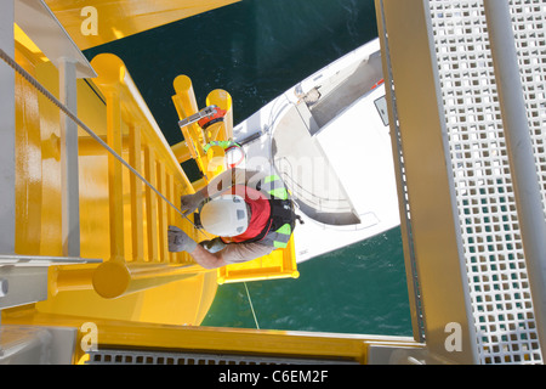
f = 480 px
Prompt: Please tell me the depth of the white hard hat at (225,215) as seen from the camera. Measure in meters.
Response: 2.31 m

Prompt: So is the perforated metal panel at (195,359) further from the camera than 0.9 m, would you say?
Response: yes

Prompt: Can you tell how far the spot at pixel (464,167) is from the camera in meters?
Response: 1.40 m

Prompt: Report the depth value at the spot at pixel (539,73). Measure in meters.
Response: 1.42 m

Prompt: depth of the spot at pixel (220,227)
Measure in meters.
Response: 2.34 m

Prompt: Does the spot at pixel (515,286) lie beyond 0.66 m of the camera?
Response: yes

